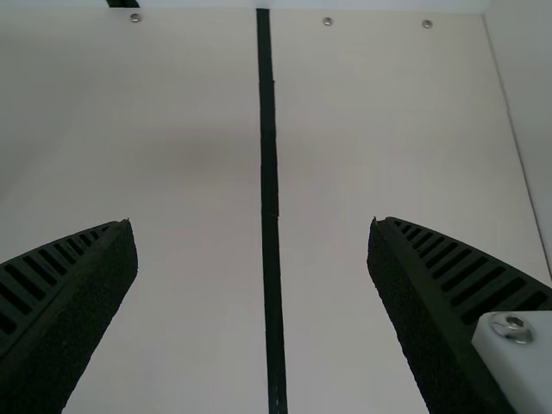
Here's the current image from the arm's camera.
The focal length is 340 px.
Question: camera to the spot at [16, 181] distance pls
No need to be exact.
Answer: That's 370 millimeters.

Question: Depth to the spot at [31, 219], please. No need to be exact.
Answer: The spot at [31, 219] sits about 358 millimeters away.

Question: Distance between the spot at [388, 149] and the spot at [153, 80] please
No need to be exact.
Answer: The distance is about 299 millimeters.

Question: Estimate the real-world distance between the spot at [16, 181] and the spot at [346, 278]. No need to be exact.
Answer: ~375 millimeters

